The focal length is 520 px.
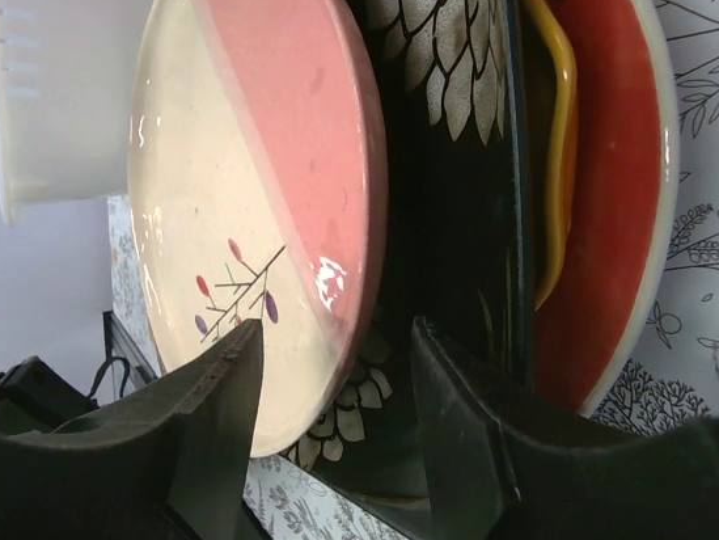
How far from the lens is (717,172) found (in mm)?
132

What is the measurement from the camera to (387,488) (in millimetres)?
169

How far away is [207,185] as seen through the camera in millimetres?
225

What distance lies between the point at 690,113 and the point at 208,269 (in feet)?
0.625

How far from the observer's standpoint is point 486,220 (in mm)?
129

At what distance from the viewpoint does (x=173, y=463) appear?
6.9 centimetres

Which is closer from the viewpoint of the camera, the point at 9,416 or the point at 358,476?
the point at 358,476

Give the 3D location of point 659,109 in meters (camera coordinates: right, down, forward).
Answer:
(0.066, -0.035, 0.113)

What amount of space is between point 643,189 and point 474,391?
6.7 centimetres

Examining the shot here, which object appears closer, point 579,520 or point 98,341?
point 579,520

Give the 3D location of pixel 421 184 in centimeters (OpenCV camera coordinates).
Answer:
(1.7, -2.4, 14.7)

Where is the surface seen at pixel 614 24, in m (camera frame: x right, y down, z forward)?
(0.058, -0.056, 0.118)

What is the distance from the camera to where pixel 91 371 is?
0.896 meters

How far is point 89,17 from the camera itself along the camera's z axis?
0.236 m

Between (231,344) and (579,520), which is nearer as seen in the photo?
(579,520)

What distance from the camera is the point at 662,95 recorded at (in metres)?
0.113

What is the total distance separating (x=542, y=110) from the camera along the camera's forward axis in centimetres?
13.0

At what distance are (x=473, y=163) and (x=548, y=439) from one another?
0.082 meters

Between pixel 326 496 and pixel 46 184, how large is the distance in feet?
0.782

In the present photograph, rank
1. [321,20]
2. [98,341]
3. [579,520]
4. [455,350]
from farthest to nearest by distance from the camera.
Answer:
[98,341] → [321,20] → [455,350] → [579,520]

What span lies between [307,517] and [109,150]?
258 millimetres

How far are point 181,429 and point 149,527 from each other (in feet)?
0.045

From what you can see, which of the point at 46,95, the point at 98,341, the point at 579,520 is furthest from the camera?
the point at 98,341
